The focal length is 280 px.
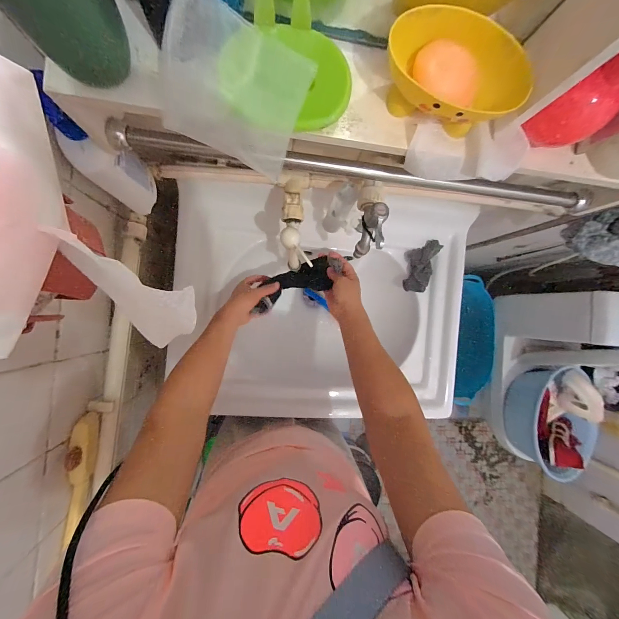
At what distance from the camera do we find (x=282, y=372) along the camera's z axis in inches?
25.88

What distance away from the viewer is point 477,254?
1.182 metres

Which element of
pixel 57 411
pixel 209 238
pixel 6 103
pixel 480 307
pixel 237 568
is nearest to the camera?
pixel 6 103

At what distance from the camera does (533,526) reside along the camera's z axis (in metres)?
1.659

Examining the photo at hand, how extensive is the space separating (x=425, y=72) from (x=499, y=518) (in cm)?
223.7

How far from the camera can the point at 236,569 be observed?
8.40 inches

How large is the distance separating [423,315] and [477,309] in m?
0.766

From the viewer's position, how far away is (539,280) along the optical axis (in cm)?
105.4

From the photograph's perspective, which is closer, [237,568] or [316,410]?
[237,568]

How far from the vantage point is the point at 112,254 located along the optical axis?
0.452 meters

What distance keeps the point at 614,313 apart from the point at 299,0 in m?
1.077

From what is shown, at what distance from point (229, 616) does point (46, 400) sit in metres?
0.316

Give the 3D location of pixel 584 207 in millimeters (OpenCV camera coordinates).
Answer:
(381, -141, 386)

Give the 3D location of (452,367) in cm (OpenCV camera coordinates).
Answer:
(31.7, 12.8, 62.1)

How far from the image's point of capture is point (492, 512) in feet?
5.314

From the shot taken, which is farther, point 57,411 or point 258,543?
point 57,411

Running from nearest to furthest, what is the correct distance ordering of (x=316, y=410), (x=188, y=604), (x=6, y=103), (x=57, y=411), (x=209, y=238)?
(x=6, y=103), (x=188, y=604), (x=57, y=411), (x=209, y=238), (x=316, y=410)

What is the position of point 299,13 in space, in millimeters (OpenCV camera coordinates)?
(-8, -237, 224)

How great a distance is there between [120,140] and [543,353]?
53.56 inches

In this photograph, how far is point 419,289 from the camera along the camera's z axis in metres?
0.627

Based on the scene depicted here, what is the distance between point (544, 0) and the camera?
0.231 metres

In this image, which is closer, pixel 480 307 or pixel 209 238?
pixel 209 238

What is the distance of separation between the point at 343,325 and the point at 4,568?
1.614 feet
